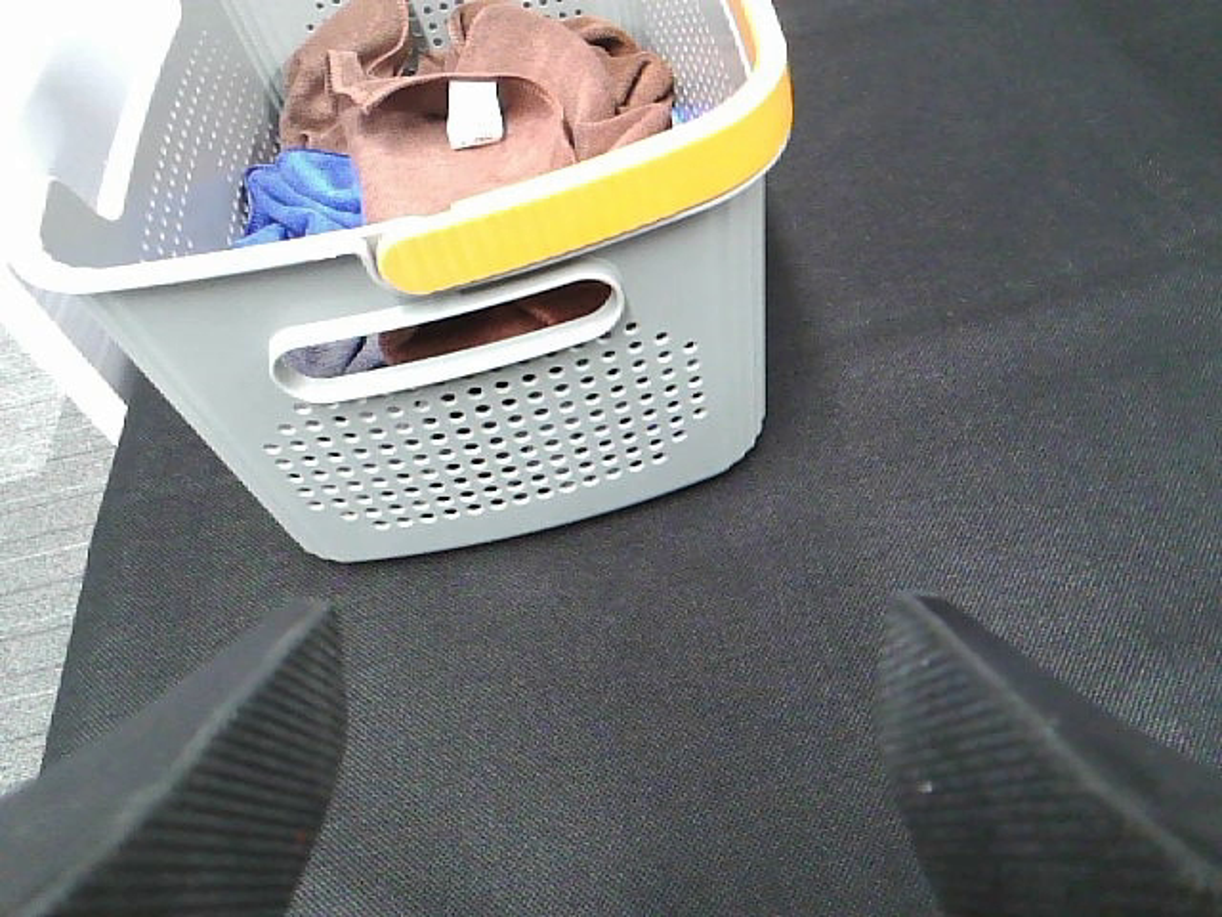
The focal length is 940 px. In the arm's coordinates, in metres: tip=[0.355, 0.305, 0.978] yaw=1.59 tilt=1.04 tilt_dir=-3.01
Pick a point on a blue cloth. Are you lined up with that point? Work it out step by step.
Blue cloth: pixel (302, 191)
Going straight down, the gripper lands: below the picture
Error right in the picture ≈ -0.186 m
Error up in the picture ≈ 0.345 m
Picture right, in the arm's axes = (cos(yaw), sin(yaw)) = (cos(1.59), sin(1.59)) = (-0.019, 1.000)
Picture up, in the arm's axes = (-sin(yaw), cos(yaw)) = (-1.000, -0.019)
Move = error right · picture right + error up · picture up = -0.186 · (-0.019, 1.000) + 0.345 · (-1.000, -0.019) = (-0.341, -0.193) m
Target = tip + move = (0.355, 0.305) + (-0.341, -0.193) = (0.014, 0.112) m
Distance to move = √((-0.341)² + (-0.193)²) = 0.392 m
Lined up (within 0.02 m)? 0.392 ≥ 0.02, so no
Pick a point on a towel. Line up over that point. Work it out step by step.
Towel: pixel (430, 151)
Going straight down, the gripper lands: below the picture
Error right in the picture ≈ -0.117 m
Error up in the picture ≈ 0.355 m
Picture right, in the arm's axes = (cos(yaw), sin(yaw)) = (cos(1.59), sin(1.59)) = (-0.019, 1.000)
Picture up, in the arm's axes = (-sin(yaw), cos(yaw)) = (-1.000, -0.019)
Move = error right · picture right + error up · picture up = -0.117 · (-0.019, 1.000) + 0.355 · (-1.000, -0.019) = (-0.353, -0.124) m
Target = tip + move = (0.355, 0.305) + (-0.353, -0.124) = (0.002, 0.181) m
Distance to move = √((-0.353)² + (-0.124)²) = 0.374 m
Lined up to begin with (within 0.02 m)? 0.374 ≥ 0.02, so no
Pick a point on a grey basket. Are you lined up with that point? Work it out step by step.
Grey basket: pixel (537, 430)
Going straight down, the gripper lands: below the picture
Error right in the picture ≈ -0.057 m
Error up in the picture ≈ 0.180 m
Picture right, in the arm's axes = (cos(yaw), sin(yaw)) = (cos(1.59), sin(1.59)) = (-0.019, 1.000)
Picture up, in the arm's axes = (-sin(yaw), cos(yaw)) = (-1.000, -0.019)
Move = error right · picture right + error up · picture up = -0.057 · (-0.019, 1.000) + 0.180 · (-1.000, -0.019) = (-0.179, -0.060) m
Target = tip + move = (0.355, 0.305) + (-0.179, -0.060) = (0.176, 0.245) m
Distance to move = √((-0.179)² + (-0.060)²) = 0.189 m
Lined up (within 0.02 m)? 0.189 ≥ 0.02, so no
